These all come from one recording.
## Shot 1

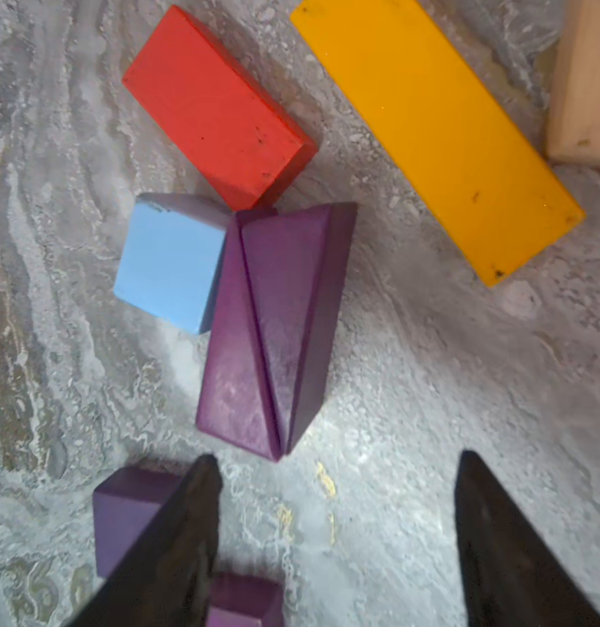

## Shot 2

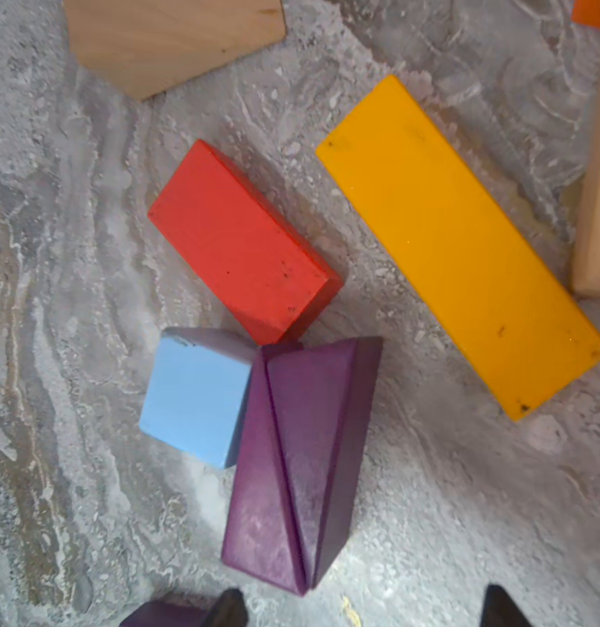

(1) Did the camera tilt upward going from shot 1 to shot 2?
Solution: yes
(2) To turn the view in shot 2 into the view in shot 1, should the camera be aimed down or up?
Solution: down
